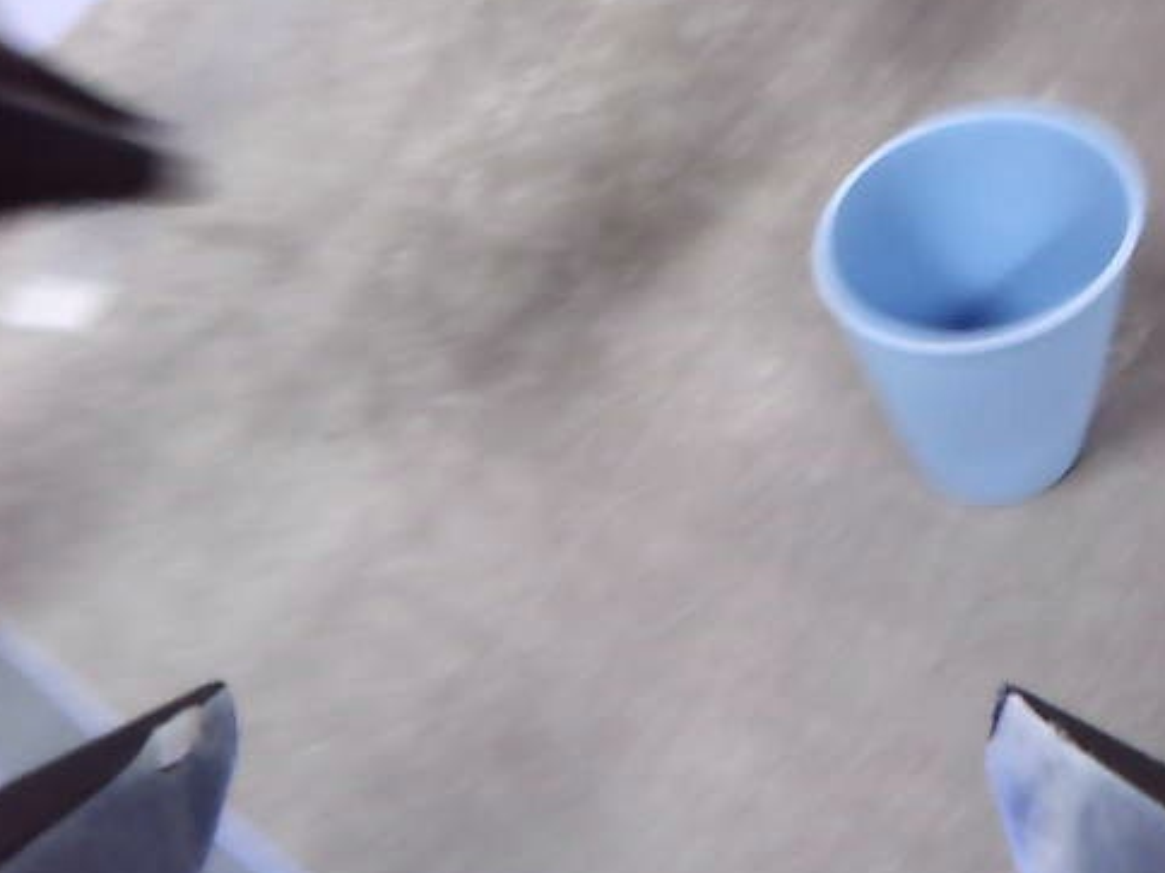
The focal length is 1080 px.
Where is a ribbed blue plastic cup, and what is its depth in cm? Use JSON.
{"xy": [976, 241], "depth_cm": 33.5}
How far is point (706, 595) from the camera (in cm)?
38.4
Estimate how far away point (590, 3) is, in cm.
57.7
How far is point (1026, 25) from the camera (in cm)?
46.1
